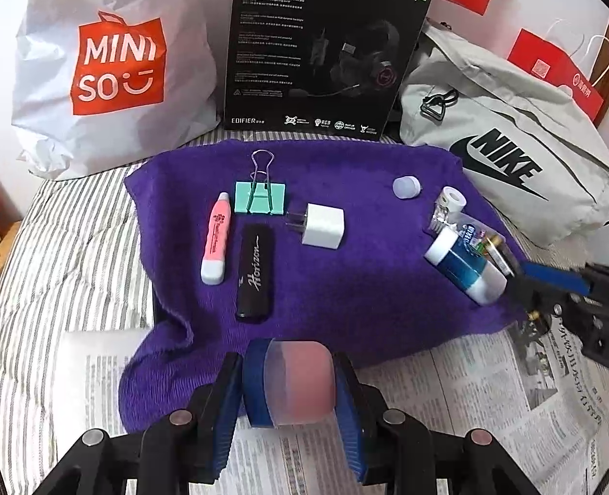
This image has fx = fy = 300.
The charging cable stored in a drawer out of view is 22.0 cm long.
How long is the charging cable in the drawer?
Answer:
The charging cable in the drawer is 22.0 cm long.
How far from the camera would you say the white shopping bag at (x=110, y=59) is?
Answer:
166 millimetres.
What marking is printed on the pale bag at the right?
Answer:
A black NIKE logo with a swoosh
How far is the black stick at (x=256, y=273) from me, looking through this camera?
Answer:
200 millimetres.
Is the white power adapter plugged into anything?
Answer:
No, it is lying unplugged on the purple cloth.
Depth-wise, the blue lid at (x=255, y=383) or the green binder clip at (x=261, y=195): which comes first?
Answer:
The blue lid.
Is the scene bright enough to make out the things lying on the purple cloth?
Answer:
Yes, the scene is well lit and the items on the cloth are easy to see.
